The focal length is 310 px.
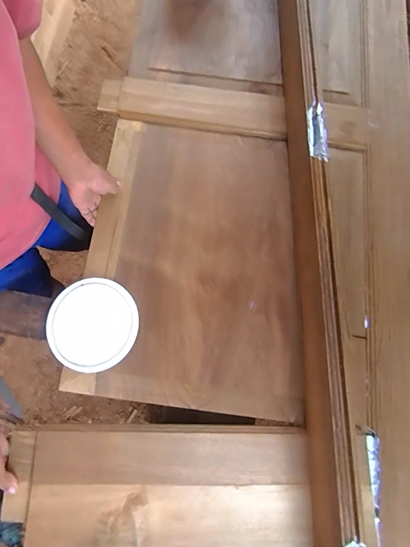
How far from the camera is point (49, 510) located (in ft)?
1.596

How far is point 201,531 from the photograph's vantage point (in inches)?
19.58

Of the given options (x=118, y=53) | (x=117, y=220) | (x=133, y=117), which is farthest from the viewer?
(x=118, y=53)

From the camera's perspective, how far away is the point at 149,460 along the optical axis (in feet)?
1.684

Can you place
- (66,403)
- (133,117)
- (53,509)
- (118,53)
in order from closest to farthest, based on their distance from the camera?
1. (53,509)
2. (133,117)
3. (66,403)
4. (118,53)

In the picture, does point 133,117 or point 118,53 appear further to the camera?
point 118,53

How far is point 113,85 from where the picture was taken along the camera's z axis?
724 millimetres

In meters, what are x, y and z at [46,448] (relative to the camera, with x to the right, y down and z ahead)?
(-0.278, 0.307, 0.515)

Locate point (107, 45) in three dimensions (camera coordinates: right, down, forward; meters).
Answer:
(-0.506, -1.164, 1.593)

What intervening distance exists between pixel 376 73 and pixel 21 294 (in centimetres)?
96.5

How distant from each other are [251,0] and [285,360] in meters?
0.880

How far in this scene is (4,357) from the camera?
1.150 m

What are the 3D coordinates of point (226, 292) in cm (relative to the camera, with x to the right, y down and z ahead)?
(4.0, 3.9, 61.6)

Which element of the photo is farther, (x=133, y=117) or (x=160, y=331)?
(x=133, y=117)

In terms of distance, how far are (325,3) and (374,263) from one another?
0.674m

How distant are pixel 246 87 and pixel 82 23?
1427 millimetres

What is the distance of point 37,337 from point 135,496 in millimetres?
338

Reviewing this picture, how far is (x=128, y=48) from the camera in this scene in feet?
5.233

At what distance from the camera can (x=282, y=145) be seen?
2.395ft

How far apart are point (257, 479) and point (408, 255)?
0.537 m

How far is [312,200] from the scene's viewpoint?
589mm

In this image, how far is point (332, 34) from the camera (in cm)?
80.8

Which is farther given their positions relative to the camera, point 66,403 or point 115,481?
point 66,403
